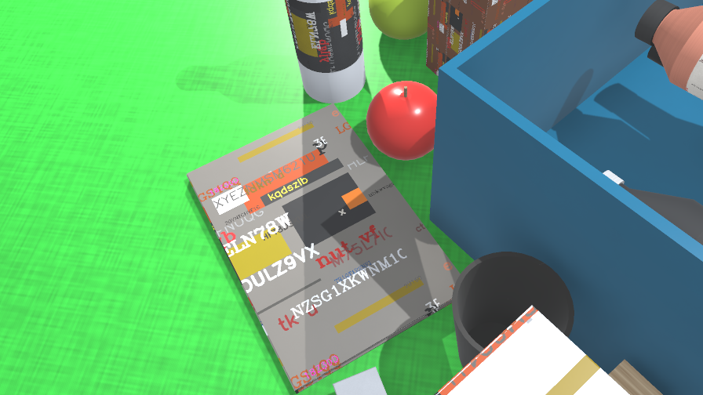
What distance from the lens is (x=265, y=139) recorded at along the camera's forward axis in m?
0.515

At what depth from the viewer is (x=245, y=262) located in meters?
0.453

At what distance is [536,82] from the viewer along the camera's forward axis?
1.367ft

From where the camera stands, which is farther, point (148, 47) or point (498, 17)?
point (148, 47)

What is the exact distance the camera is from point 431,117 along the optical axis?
46.0 cm

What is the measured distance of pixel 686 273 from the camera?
0.878 feet

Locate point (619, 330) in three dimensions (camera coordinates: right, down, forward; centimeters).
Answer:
(15.6, 7.8, 34.3)

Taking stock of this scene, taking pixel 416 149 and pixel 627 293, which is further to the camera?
pixel 416 149

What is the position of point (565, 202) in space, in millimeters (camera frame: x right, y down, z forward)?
(112, 3, 309)

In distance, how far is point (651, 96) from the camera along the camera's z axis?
514 millimetres

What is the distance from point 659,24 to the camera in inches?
16.04

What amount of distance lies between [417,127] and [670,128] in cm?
22.0

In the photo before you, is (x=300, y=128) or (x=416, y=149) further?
(x=300, y=128)

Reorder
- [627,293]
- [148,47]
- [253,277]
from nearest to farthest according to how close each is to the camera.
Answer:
1. [627,293]
2. [253,277]
3. [148,47]

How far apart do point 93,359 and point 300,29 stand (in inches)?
11.74

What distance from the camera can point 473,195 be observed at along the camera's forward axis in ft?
1.266

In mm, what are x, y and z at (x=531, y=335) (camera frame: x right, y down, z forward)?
(62, 48, 204)

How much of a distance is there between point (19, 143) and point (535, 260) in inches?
18.61

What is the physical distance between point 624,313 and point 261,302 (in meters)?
0.243

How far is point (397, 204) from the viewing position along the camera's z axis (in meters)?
0.469

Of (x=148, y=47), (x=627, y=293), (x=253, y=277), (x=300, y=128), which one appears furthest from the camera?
(x=148, y=47)

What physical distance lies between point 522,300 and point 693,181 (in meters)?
0.198

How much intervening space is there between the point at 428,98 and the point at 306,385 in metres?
0.235
